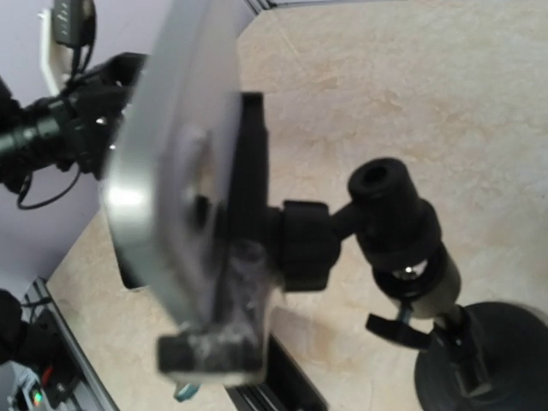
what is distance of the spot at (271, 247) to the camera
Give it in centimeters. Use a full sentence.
The camera is separated from the spot at (271, 247) by 11.0 centimeters.
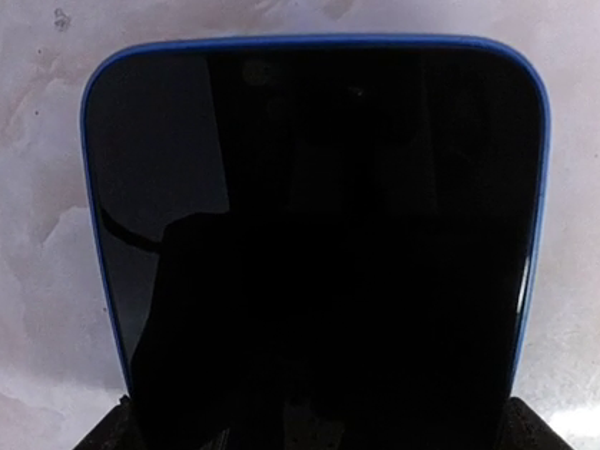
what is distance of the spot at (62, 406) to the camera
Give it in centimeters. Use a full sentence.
The camera is separated from the spot at (62, 406) by 11.6 centimeters.
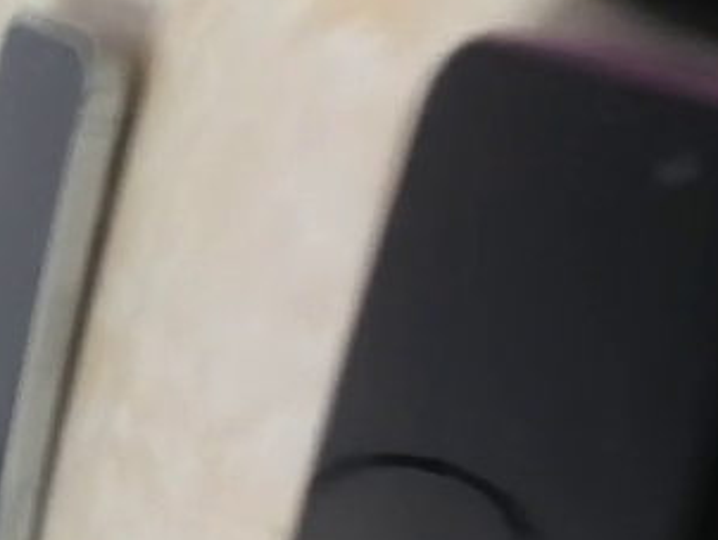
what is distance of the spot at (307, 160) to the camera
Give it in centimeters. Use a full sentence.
The camera is separated from the spot at (307, 160) by 17.2 centimeters.
